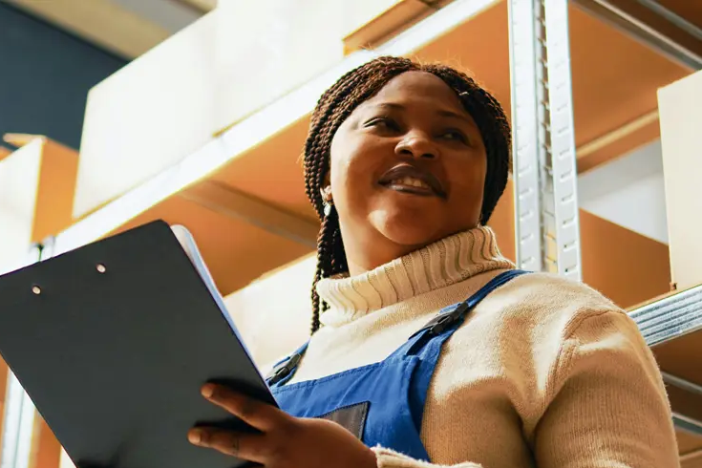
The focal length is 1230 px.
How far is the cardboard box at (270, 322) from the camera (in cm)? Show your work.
Edge pixels: (225, 305), (316, 256)
True size ≈ 14.8 cm
Size in pixels = √((316 - 225)² + (305 - 256)²) = 103 px
Depth = focal length × true size / size in pixels = 1230 × 14.8 / 103 = 176.7 cm
